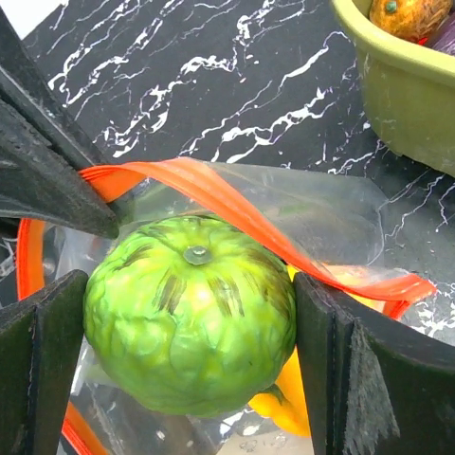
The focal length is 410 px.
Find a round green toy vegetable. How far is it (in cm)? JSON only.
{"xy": [190, 307], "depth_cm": 11.6}
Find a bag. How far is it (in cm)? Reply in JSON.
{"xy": [336, 208], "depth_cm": 36.1}
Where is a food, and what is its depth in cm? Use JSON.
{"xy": [408, 18], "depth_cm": 27.8}
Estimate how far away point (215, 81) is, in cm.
44.6
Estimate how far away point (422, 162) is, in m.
0.350
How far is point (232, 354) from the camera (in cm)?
11.5
